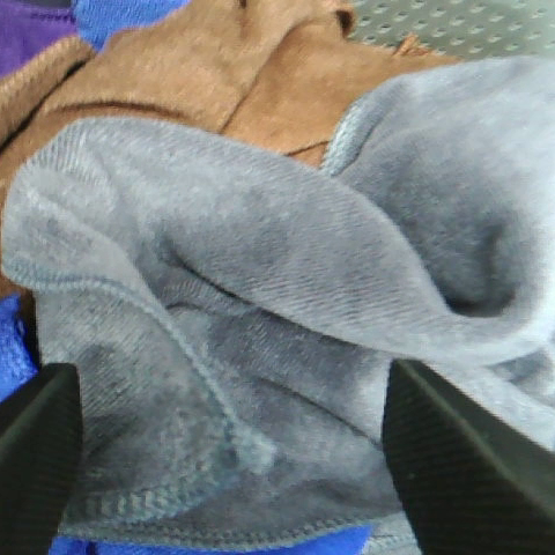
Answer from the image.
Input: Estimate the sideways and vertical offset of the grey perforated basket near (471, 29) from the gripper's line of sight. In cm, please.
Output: right 10.0 cm, up 7.4 cm
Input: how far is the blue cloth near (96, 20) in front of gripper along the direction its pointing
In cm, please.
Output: 12.7 cm
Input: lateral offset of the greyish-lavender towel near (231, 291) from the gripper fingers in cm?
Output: right 0.1 cm
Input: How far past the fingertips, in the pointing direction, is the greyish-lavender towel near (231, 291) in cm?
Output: 6.1 cm
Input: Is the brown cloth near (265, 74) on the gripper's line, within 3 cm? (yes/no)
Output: no
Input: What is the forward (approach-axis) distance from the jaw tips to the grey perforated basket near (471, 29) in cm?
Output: 14.9 cm
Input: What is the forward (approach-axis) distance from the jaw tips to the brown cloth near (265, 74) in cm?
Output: 10.8 cm
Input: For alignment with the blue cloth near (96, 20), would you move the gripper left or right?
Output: left
